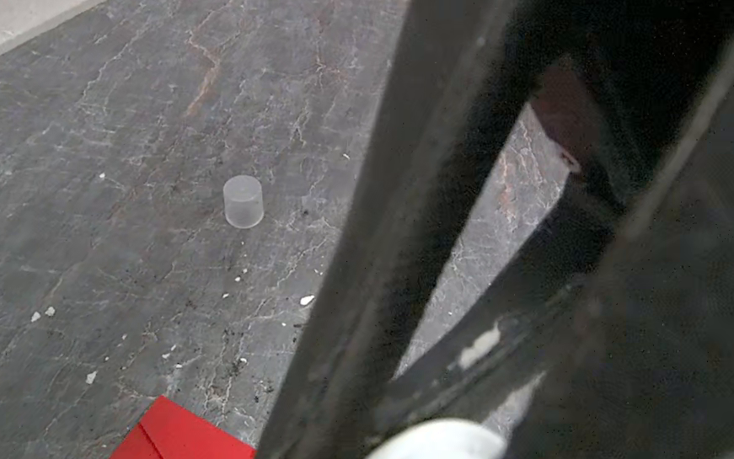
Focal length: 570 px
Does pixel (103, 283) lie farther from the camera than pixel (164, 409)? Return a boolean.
true
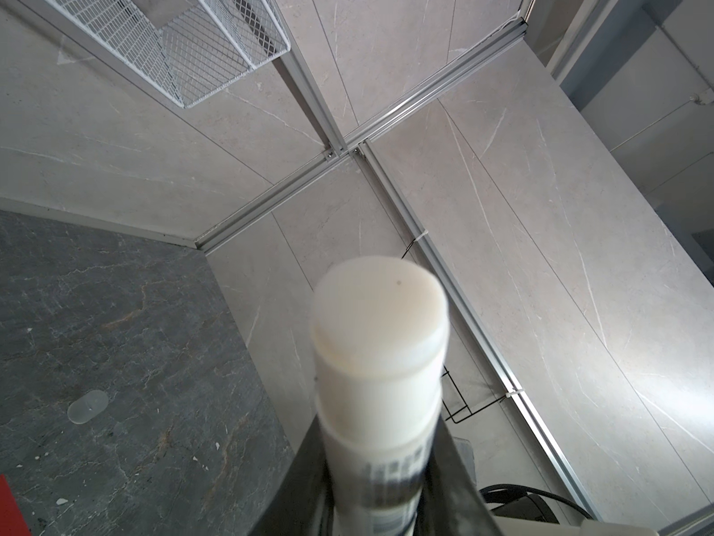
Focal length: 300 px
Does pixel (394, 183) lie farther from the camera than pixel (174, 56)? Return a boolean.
true
